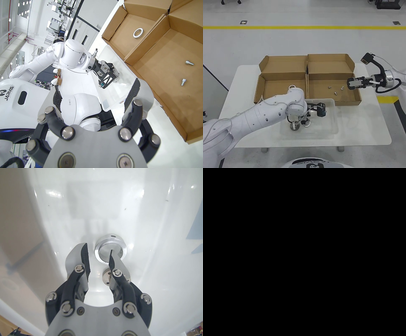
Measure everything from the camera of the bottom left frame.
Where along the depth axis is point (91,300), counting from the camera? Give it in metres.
0.224 metres
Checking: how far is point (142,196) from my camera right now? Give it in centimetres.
10.3 centimetres
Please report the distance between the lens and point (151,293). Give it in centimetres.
21.1 centimetres
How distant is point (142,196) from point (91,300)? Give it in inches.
9.7 inches
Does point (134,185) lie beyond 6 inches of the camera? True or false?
false
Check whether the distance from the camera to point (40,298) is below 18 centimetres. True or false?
true
